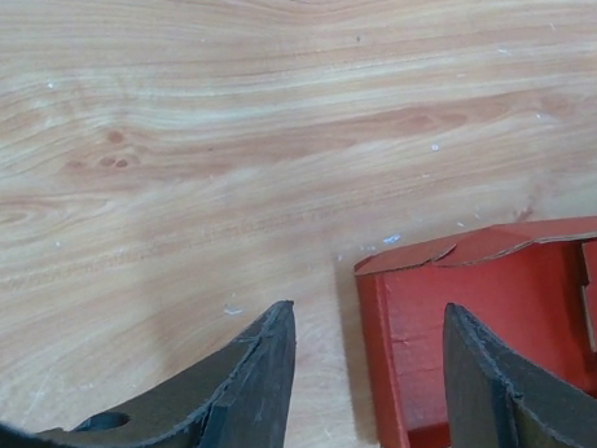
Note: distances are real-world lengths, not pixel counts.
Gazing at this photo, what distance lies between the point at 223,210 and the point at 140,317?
0.054m

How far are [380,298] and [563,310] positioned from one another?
102 mm

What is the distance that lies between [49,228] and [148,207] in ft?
0.119

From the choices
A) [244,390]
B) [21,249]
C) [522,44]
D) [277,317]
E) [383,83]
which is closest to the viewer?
[244,390]

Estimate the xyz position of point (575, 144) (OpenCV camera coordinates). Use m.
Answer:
(0.154, -0.045, 0.296)

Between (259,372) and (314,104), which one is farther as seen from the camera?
(314,104)

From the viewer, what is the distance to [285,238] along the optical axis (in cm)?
24.6

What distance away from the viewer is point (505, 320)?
0.259 meters

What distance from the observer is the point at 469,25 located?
0.970 ft

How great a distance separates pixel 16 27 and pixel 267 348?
0.196m

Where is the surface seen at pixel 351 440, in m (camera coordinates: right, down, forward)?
(0.023, 0.092, 0.233)

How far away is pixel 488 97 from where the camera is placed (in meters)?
0.288

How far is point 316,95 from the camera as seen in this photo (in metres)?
0.265

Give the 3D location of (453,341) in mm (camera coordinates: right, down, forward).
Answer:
(35, 26, 121)

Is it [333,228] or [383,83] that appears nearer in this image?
[333,228]

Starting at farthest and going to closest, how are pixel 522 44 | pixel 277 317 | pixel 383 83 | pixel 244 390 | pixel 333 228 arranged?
pixel 522 44, pixel 383 83, pixel 333 228, pixel 277 317, pixel 244 390

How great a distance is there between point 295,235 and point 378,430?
92mm

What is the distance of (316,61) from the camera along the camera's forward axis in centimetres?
26.9

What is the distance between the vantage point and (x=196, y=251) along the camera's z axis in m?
0.236

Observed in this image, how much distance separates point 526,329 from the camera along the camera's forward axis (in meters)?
0.261

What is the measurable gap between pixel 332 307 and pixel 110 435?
18.1 centimetres

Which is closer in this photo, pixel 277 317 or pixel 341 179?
pixel 277 317

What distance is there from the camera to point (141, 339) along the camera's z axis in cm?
22.4
